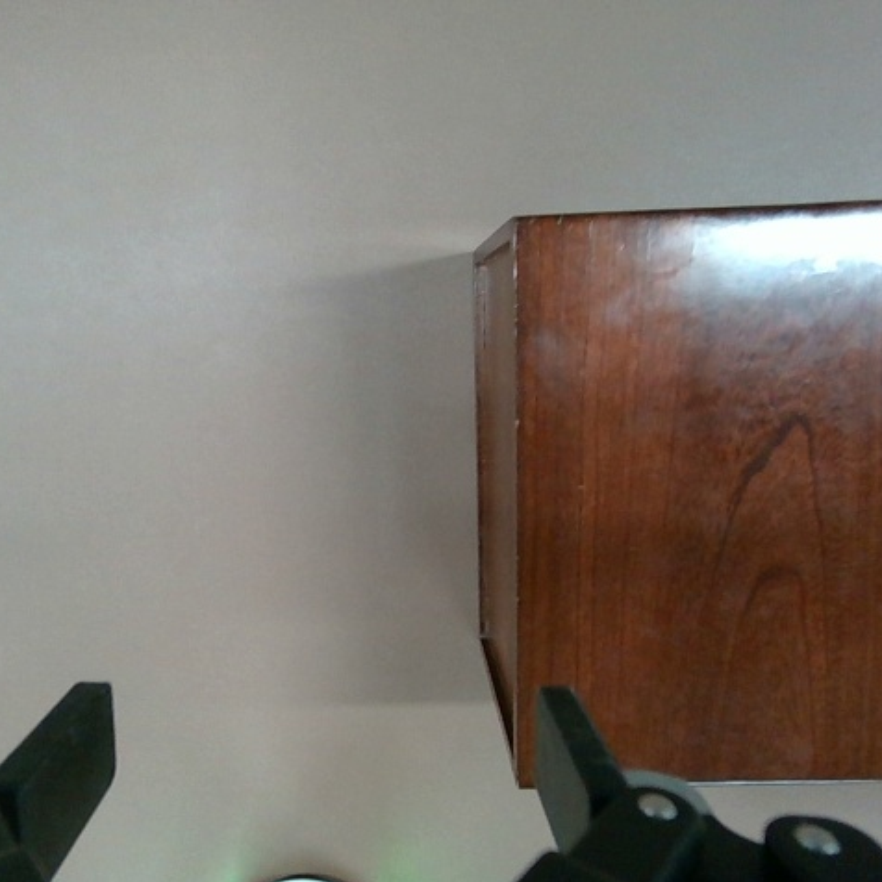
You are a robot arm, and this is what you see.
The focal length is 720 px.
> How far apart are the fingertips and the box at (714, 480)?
About 32.2 centimetres from the box at (714, 480).
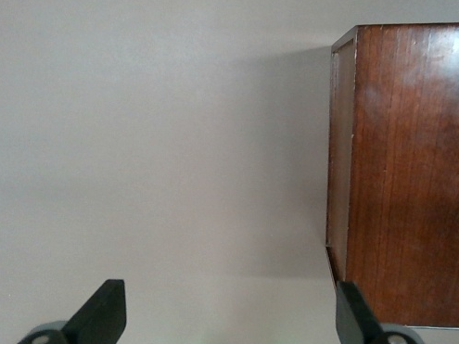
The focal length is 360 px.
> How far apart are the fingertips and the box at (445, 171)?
About 31.2 centimetres from the box at (445, 171).
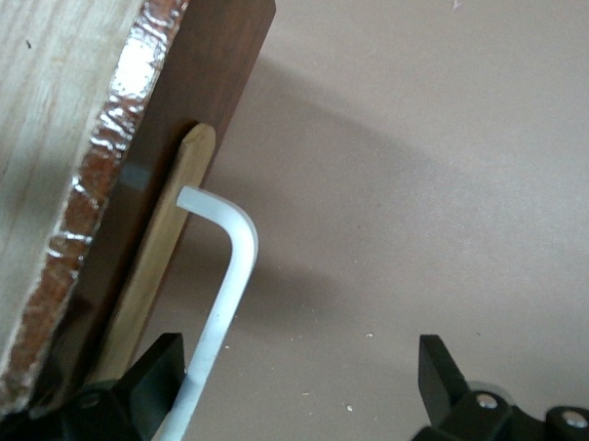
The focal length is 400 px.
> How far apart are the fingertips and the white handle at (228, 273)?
About 6.1 centimetres from the white handle at (228, 273).
